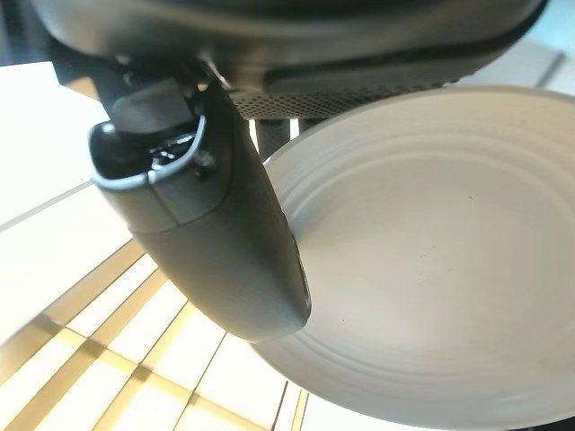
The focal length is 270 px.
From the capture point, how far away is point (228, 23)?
41 mm

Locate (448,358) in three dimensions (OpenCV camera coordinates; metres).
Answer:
(0.096, 0.080, 0.162)

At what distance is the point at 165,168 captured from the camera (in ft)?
0.16

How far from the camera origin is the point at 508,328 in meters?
0.14

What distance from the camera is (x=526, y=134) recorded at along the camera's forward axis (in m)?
0.09

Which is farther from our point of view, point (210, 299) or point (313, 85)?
point (210, 299)

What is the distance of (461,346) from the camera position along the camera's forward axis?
0.514 ft

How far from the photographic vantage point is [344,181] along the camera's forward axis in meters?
0.10

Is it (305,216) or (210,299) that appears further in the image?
(305,216)

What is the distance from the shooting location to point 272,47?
0.151 feet

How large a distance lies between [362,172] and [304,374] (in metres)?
0.13

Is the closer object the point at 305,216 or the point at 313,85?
the point at 313,85

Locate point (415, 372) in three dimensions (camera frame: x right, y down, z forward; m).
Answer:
(0.082, 0.094, 0.173)

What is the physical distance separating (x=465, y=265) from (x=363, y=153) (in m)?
0.08

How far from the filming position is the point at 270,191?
0.222 feet

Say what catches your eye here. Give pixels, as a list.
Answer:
- plate [430,261]

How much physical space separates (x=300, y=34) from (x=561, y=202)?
120 millimetres

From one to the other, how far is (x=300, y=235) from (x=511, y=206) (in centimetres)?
8.7
